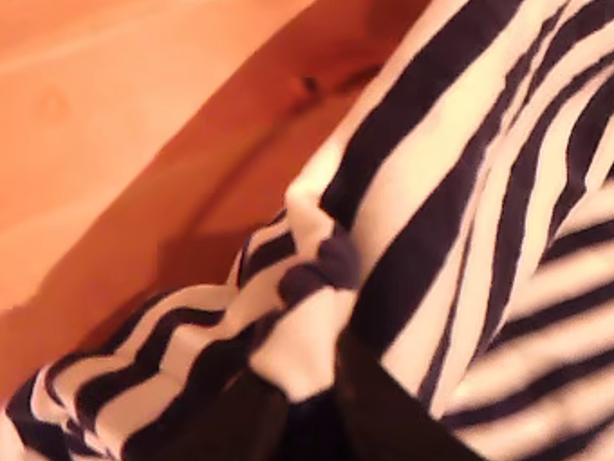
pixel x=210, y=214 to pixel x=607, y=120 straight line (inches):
5.6
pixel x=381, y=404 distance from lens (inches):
4.1
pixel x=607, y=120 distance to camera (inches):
11.2
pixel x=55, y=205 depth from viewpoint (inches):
9.5
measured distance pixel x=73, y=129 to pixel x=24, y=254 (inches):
1.6
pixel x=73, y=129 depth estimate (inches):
9.7
